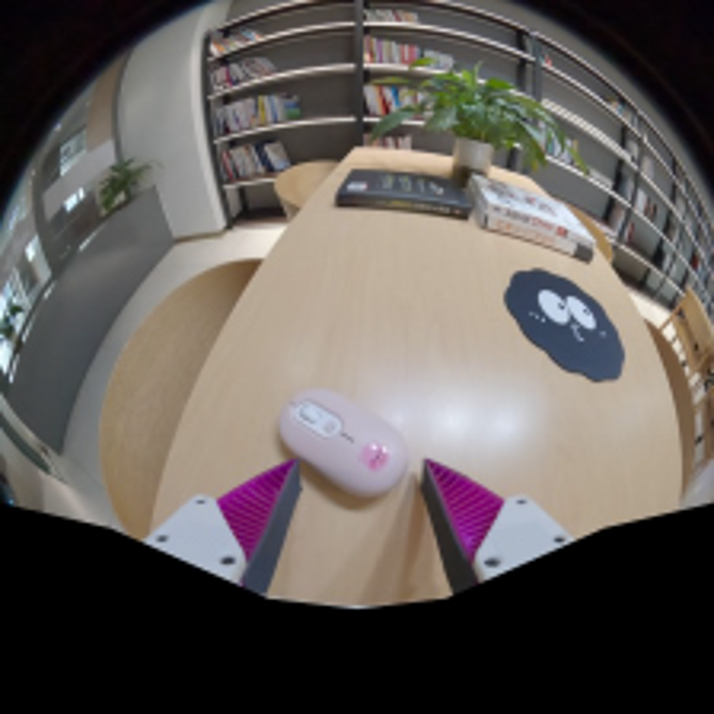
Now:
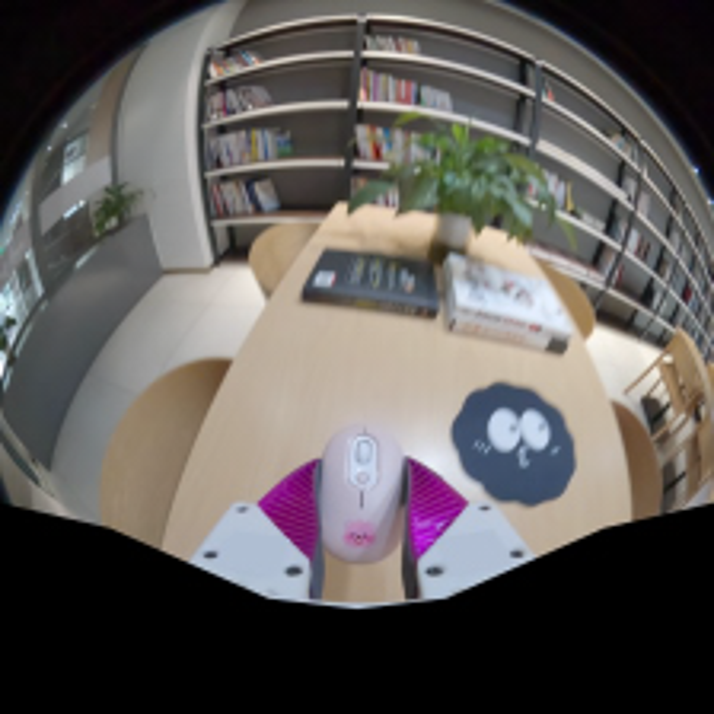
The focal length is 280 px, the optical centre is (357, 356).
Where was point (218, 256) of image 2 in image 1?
[231, 219]
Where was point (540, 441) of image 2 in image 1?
[588, 323]
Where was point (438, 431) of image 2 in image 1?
[492, 300]
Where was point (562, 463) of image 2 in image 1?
[612, 348]
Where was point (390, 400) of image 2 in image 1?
[439, 272]
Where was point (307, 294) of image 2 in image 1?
[341, 198]
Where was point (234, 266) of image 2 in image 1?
[248, 226]
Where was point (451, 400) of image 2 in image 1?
[498, 277]
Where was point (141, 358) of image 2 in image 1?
hidden
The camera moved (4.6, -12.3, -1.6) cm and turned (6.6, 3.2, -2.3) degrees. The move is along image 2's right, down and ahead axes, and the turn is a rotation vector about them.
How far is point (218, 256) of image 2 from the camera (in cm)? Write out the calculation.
Same point in image 1: (231, 219)
Lens distortion: too large to triangulate
Estimated depth ~ 209.6 cm
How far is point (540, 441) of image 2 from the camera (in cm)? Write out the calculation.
Same point in image 1: (588, 323)
Lens distortion: too large to triangulate
Estimated depth ~ 32.7 cm
